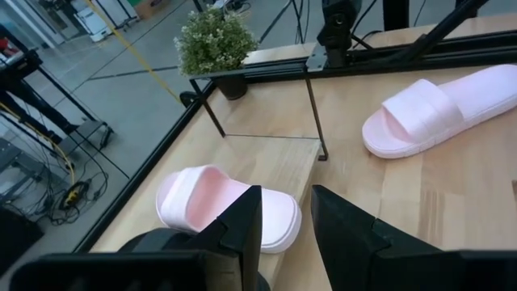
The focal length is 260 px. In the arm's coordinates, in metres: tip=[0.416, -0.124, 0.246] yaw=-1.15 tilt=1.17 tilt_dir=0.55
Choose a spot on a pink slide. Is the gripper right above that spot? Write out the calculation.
Pink slide: at (452, 105)
Where the gripper would land: below the image
Gap right in the image ≈ 0.206 m
Gap up in the image ≈ 0.231 m
Image right, in the arm's axes = (cos(yaw), sin(yaw)) = (cos(-1.15), sin(-1.15)) = (0.408, -0.913)
Image up, in the arm's axes = (-sin(yaw), cos(yaw)) = (0.913, 0.408)
Move = gap right × image right + gap up × image up = 0.206 × (0.408, -0.913) + 0.231 × (0.913, 0.408) = (0.295, -0.094) m
Goal = tip + move = (0.416, -0.124) + (0.295, -0.094) = (0.711, -0.218) m
Length of the move = √(0.295² + (-0.094)²) = 0.310 m
Lined up (within 0.02 m)? 0.310 ≥ 0.02, so no
